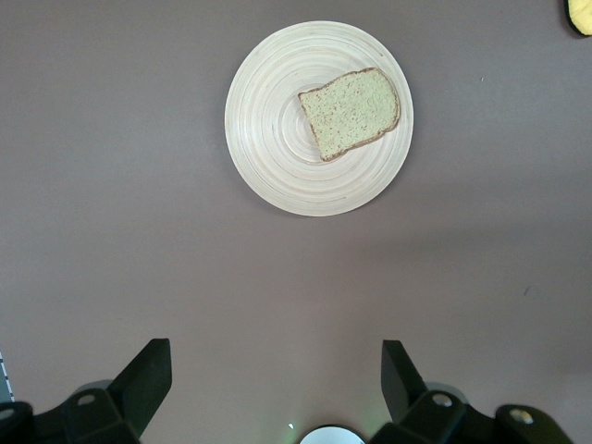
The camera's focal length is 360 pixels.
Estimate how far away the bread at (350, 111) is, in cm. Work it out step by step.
Actual size ≈ 14.1 cm
Edge pixels: (311, 128), (395, 92)
Size in the image = √((395 - 311)² + (128 - 92)²) = 91 px
Distance from the camera = focal length · actual size / size in the image = 360 · 14.1 / 91 = 55.8 cm
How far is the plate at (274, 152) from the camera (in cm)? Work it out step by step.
Actual size ≈ 30.4 cm
Edge pixels: (319, 21), (319, 215)
Size in the image = 215 - 21 = 194 px
Distance from the camera = focal length · actual size / size in the image = 360 · 30.4 / 194 = 56.4 cm
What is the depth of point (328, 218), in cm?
63.7
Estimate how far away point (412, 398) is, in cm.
11.4
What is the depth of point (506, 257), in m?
0.630
